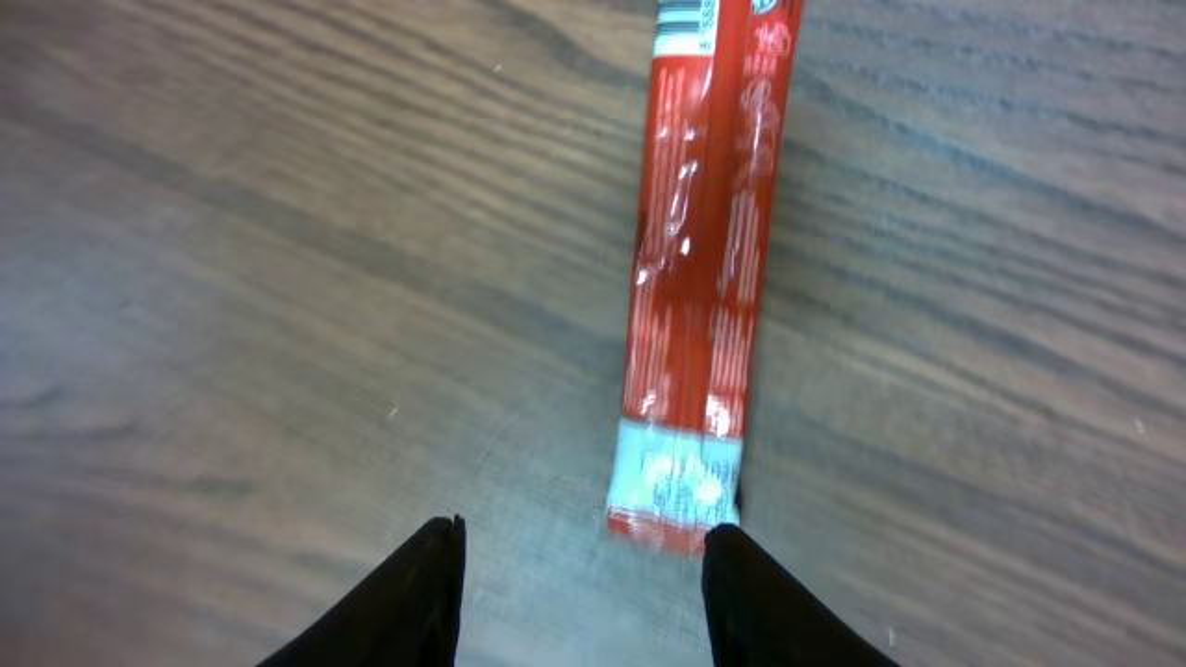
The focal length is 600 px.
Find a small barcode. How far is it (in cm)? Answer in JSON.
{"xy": [686, 34], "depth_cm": 12.7}
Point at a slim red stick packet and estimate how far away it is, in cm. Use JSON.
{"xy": [727, 37], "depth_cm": 12.5}
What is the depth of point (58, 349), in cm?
20.6
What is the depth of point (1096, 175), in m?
0.119
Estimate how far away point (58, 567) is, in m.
0.228
